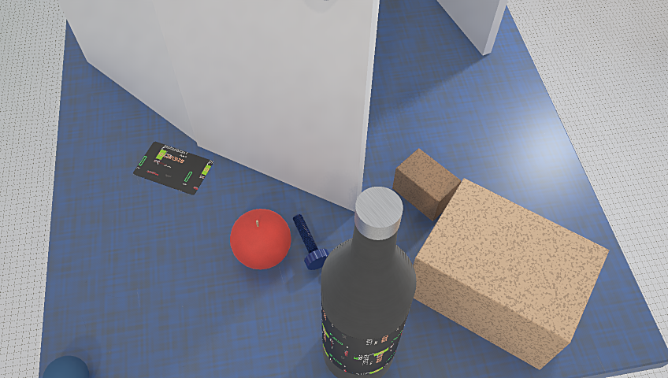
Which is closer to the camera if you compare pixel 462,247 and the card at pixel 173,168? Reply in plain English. pixel 462,247
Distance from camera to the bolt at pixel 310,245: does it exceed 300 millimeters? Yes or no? Yes
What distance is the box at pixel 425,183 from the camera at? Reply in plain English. About 690 millimeters from the camera.
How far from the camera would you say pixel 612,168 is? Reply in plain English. 1817 millimeters or so.
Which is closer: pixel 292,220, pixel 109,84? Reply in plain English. It looks like pixel 292,220 is nearer.
